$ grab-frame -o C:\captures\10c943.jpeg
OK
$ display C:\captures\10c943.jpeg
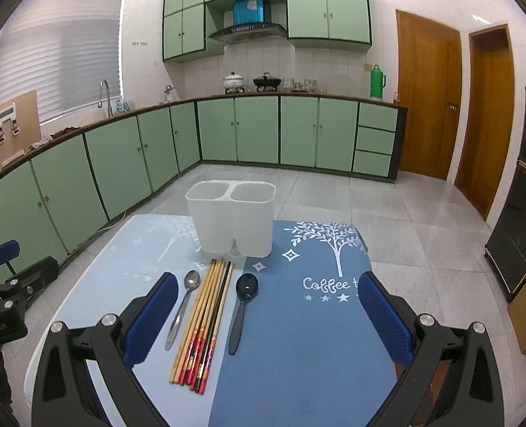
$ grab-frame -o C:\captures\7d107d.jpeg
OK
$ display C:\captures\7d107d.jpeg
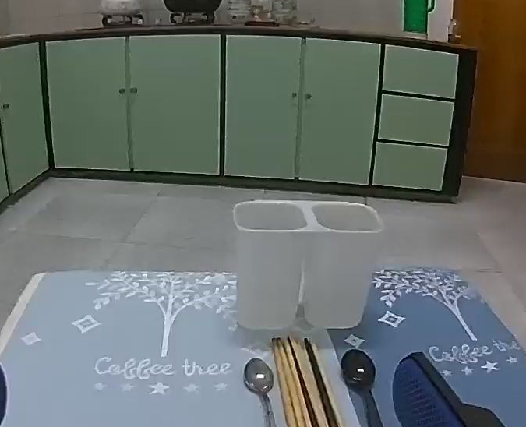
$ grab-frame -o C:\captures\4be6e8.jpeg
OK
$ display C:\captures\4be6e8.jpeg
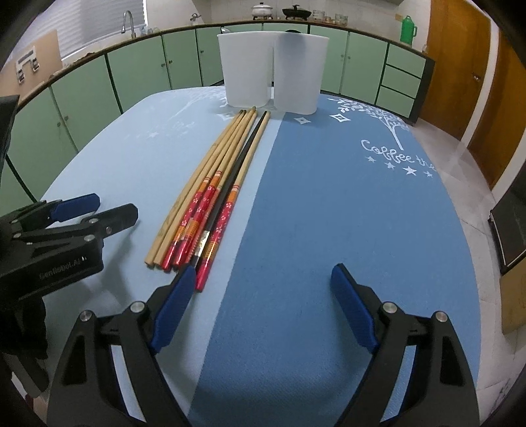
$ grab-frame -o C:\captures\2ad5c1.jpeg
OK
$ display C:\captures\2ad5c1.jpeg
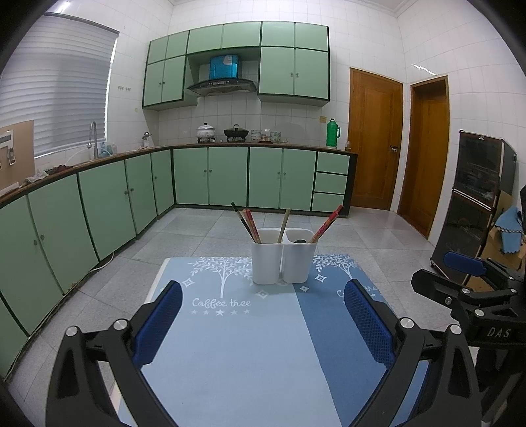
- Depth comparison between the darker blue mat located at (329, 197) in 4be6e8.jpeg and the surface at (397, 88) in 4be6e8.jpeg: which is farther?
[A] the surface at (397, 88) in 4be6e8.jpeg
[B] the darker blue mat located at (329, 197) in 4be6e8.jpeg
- A
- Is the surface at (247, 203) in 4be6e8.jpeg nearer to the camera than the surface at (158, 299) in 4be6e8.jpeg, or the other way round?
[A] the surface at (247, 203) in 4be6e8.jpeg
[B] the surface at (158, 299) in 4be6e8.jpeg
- B
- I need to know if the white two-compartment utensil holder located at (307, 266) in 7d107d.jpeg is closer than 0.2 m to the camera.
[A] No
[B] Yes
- A
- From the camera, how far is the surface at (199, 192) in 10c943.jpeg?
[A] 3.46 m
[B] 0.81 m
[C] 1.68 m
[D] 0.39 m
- D
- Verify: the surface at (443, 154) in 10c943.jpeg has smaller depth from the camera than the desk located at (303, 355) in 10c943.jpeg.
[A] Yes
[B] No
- B
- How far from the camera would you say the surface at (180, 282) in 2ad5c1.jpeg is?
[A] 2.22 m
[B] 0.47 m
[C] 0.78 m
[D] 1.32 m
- B
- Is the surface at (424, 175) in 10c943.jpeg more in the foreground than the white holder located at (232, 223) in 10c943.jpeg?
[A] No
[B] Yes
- A
